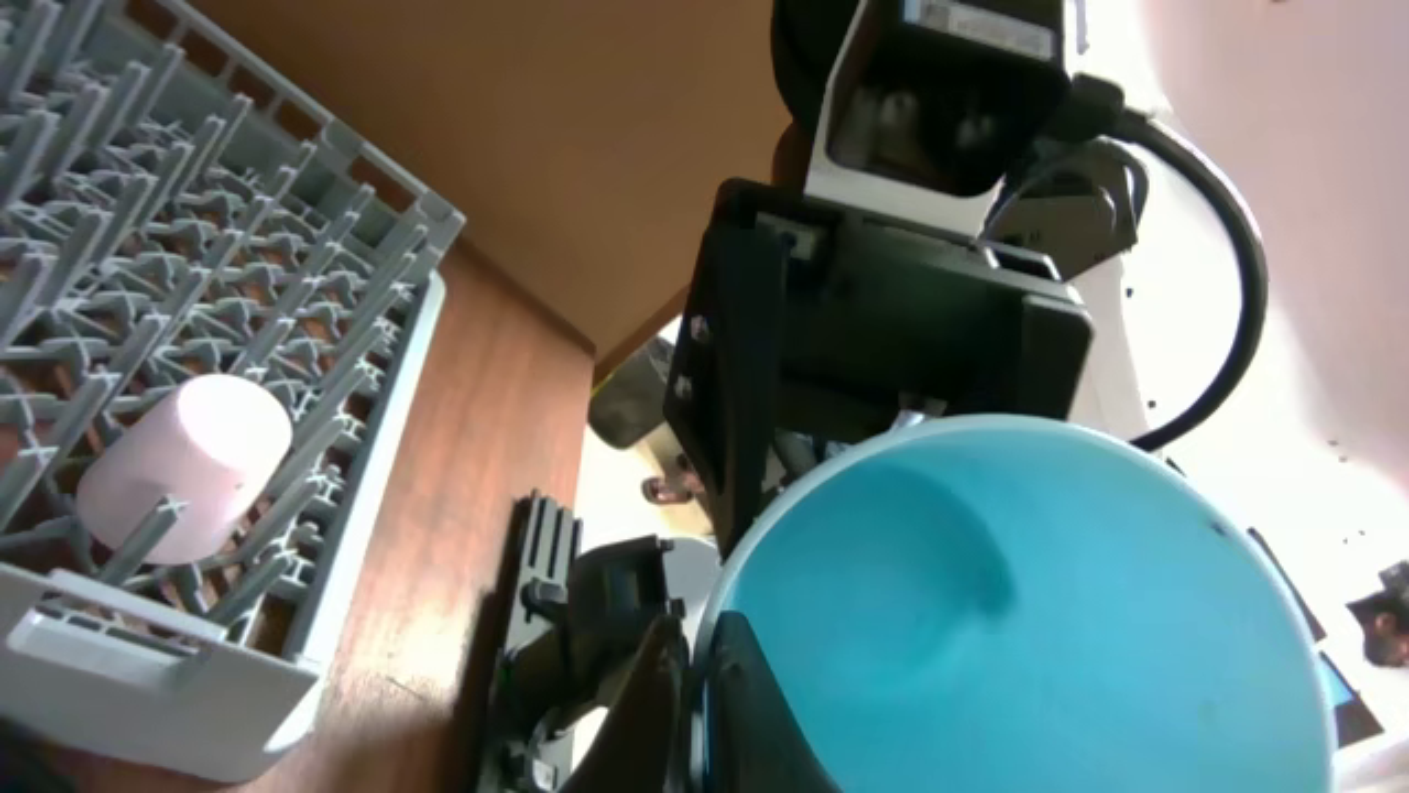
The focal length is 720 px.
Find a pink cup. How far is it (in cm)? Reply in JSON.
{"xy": [188, 465], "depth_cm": 34.0}
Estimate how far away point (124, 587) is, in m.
0.363
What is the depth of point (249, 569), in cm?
42.0
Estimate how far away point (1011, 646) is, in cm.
14.2
